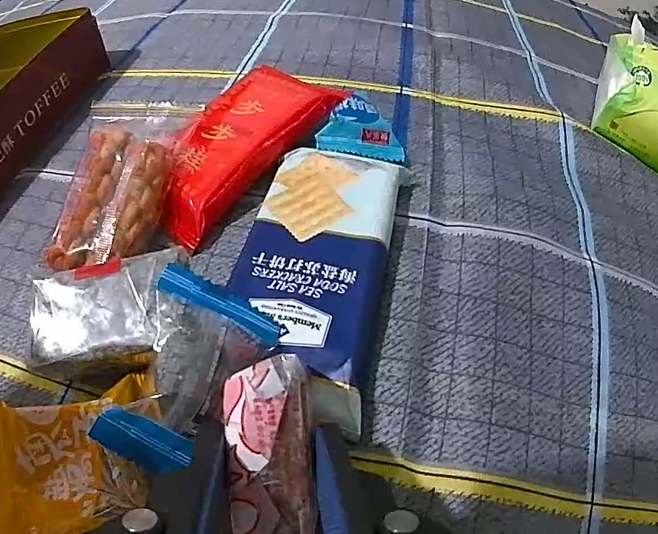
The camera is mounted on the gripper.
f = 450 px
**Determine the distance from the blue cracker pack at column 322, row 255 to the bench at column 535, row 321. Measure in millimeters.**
Straight line: 91mm.

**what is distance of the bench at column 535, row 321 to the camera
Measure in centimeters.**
It's 17.1cm away.

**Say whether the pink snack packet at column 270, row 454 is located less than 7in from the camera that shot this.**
Yes.

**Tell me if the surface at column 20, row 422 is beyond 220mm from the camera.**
No.

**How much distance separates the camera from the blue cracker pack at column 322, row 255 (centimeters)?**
Estimated at 16.8cm.

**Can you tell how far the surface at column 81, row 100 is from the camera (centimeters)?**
The depth is 26.3cm.

